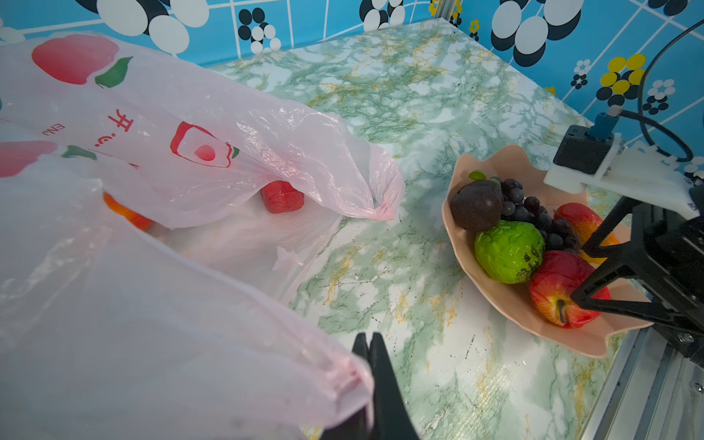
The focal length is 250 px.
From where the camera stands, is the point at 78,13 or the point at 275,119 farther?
the point at 78,13

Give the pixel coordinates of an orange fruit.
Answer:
(129, 213)

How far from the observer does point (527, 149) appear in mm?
474

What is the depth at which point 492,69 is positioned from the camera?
0.62 m

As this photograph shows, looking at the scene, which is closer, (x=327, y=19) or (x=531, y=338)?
(x=531, y=338)

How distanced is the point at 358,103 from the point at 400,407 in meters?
0.46

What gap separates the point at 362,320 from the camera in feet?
0.89

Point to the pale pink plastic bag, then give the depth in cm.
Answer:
(191, 133), 22.1 cm

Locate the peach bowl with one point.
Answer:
(495, 293)

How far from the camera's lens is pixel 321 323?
26.3 centimetres

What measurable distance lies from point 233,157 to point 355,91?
312 millimetres

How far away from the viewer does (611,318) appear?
0.869ft

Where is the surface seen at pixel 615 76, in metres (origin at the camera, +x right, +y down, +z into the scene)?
(0.549, -0.264, 0.544)

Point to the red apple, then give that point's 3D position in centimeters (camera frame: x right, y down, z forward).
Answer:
(560,290), at (19.2, 8.1, 24.6)

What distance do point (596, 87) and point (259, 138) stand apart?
751 millimetres

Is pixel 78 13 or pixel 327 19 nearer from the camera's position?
pixel 78 13

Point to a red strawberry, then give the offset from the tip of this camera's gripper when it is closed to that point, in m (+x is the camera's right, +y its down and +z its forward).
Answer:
[281, 196], offset (-0.101, -0.059, 0.200)

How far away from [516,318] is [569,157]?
0.15m

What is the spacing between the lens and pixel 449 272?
1.039ft

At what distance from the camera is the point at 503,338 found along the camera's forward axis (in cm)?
28.5

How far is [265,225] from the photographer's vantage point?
31.0cm

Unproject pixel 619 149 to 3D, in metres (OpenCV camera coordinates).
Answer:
(0.204, -0.041, 0.199)
